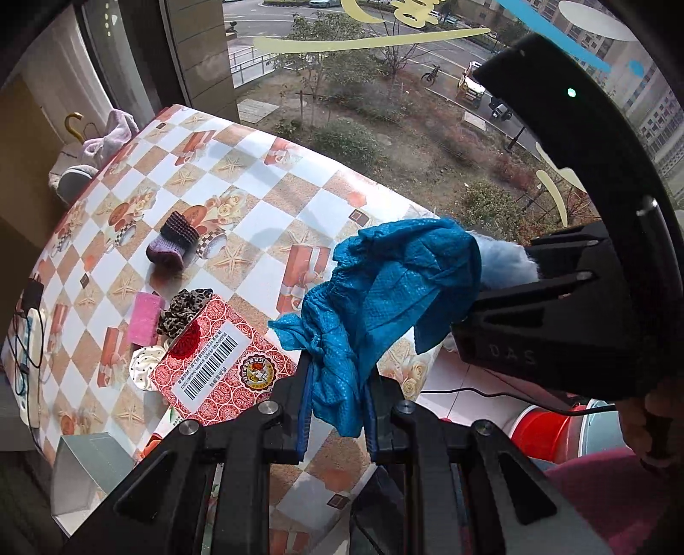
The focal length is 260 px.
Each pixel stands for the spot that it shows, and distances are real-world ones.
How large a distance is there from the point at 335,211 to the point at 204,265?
0.652ft

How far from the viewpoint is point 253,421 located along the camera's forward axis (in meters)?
0.070

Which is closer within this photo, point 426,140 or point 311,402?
point 311,402

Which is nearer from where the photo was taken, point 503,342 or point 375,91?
point 503,342

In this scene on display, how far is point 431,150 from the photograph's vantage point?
4.740 ft

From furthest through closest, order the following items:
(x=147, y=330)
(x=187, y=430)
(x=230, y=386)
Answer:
(x=147, y=330), (x=230, y=386), (x=187, y=430)

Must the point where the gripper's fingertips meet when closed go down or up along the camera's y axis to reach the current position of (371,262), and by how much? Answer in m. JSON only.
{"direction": "up", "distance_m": 0.047}

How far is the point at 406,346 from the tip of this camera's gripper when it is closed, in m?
0.196

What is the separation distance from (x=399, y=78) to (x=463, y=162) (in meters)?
1.273

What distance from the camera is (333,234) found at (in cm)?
35.2

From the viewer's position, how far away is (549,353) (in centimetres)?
5.4

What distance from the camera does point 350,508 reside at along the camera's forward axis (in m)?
0.241

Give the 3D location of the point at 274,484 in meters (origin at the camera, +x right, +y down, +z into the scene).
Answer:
(-0.071, 0.225, 0.239)

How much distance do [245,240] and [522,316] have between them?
1.095ft

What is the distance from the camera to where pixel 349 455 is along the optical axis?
256 millimetres

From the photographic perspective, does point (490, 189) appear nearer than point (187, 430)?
No

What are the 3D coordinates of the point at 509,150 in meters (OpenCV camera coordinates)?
(1.476, -1.190, 1.624)

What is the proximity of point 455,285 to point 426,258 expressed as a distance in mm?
15

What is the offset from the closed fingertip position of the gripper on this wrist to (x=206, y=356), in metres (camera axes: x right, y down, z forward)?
(-0.079, 0.006, 0.014)

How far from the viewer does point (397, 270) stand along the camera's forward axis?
10.0 cm

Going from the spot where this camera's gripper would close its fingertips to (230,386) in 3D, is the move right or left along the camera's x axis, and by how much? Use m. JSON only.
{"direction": "left", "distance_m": 0.063}

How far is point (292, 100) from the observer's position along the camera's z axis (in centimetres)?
154.9

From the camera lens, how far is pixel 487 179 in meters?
1.423

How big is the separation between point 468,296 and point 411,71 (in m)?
3.096

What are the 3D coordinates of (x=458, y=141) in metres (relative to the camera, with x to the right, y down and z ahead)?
(0.892, -1.088, 1.535)

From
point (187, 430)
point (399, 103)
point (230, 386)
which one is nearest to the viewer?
point (187, 430)

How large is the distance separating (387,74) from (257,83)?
4.020 feet
